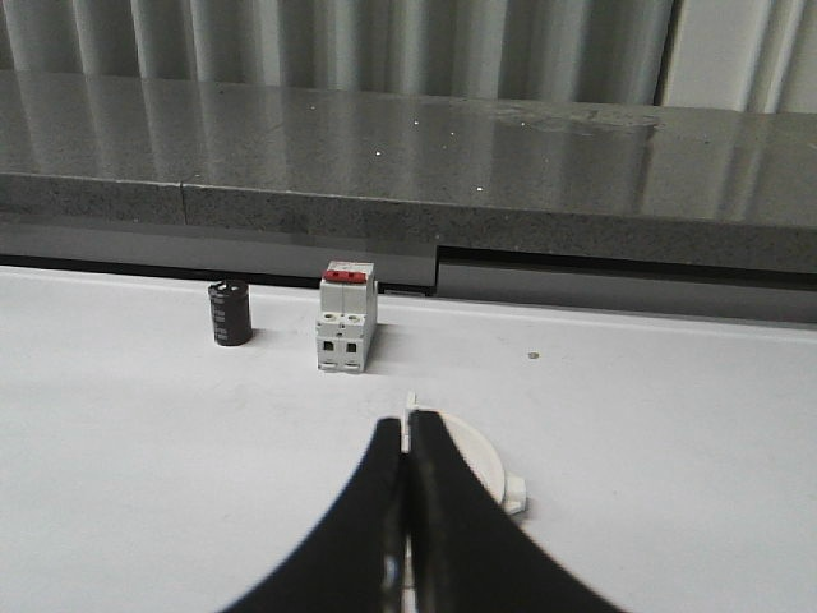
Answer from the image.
In camera coordinates, the cylinder at pixel [227, 294] has a depth of 492 mm.
The breadth of the cylinder at pixel [227, 294] is about 27 mm.
From one end to the other, the cylinder at pixel [227, 294] is roughly 53 mm.
